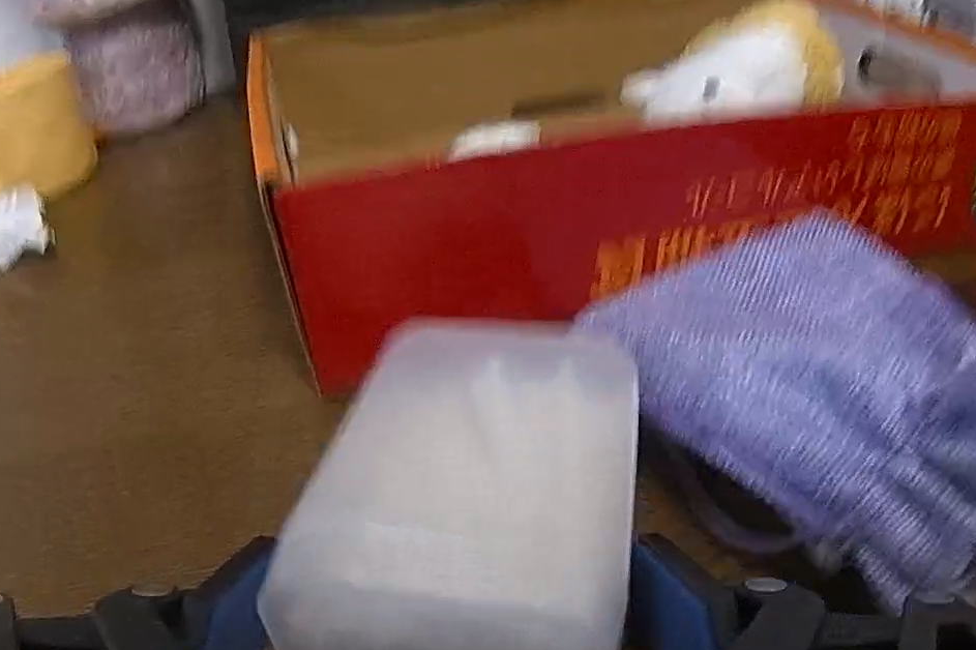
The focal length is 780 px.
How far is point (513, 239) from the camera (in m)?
0.216
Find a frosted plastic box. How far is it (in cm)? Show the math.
Location: (465, 528)
Endpoints: (296, 503), (633, 542)
Size in the image = sqrt((633 - 296)^2 + (542 - 503)^2) = 339 px
Physical size: about 6.2 cm
Distance from the camera = focal length * physical size / size in the image = 780 * 6.2 / 339 = 14.3 cm
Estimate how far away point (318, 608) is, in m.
0.123
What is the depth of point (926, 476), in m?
0.134
